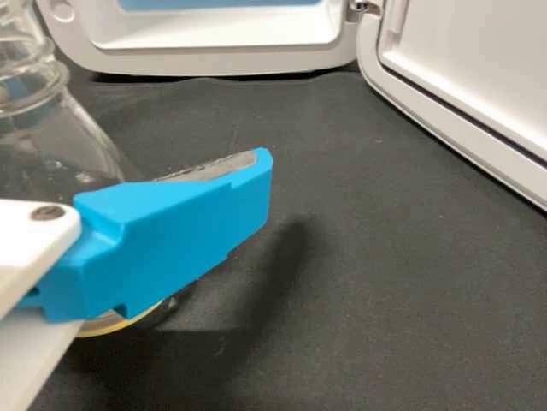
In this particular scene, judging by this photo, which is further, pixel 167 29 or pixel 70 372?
pixel 167 29

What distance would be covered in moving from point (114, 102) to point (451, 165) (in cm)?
27.3

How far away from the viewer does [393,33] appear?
26.9 cm

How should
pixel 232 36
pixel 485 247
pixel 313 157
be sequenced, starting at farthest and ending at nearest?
pixel 232 36 → pixel 313 157 → pixel 485 247

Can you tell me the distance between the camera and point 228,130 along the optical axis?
0.286 metres

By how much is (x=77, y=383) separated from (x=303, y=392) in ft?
0.299

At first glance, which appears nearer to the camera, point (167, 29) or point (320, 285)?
point (320, 285)

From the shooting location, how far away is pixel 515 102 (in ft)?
0.672

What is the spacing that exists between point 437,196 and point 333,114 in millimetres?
112

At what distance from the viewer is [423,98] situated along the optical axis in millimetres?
259

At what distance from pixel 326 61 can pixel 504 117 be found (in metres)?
0.171

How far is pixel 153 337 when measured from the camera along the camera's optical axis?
0.540ft

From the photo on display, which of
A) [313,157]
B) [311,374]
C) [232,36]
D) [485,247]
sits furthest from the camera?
[232,36]

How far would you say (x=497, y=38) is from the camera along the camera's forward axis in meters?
0.204

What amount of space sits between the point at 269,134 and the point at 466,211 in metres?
0.142

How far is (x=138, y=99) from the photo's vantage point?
326 millimetres

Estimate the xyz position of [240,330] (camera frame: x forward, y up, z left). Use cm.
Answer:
(16.6, -5.6, 1.5)

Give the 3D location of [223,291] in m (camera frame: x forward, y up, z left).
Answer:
(0.181, -0.042, 0.025)

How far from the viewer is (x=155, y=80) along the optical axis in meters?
0.357

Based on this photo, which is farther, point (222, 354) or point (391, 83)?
point (391, 83)

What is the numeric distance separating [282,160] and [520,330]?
0.529 feet

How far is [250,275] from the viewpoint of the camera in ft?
0.612

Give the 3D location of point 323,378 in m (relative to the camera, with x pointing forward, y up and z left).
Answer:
(0.149, -0.069, -0.020)
